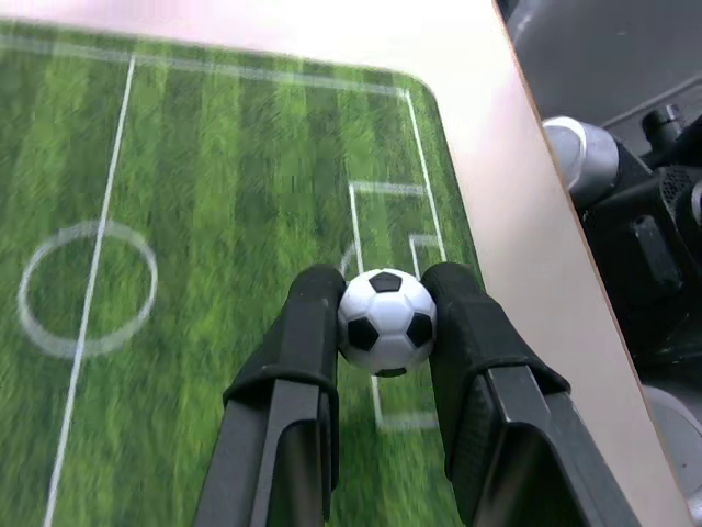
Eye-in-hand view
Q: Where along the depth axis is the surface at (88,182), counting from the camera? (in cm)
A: The surface at (88,182) sits about 13.6 centimetres away.
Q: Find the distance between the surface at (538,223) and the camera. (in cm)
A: It's 16.2 centimetres away.
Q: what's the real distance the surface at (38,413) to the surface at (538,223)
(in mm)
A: About 165 millimetres apart.
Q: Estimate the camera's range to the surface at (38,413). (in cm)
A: Around 10.5 centimetres.
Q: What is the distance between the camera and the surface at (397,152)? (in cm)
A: About 16.4 centimetres.
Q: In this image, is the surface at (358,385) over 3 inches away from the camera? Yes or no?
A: Yes.
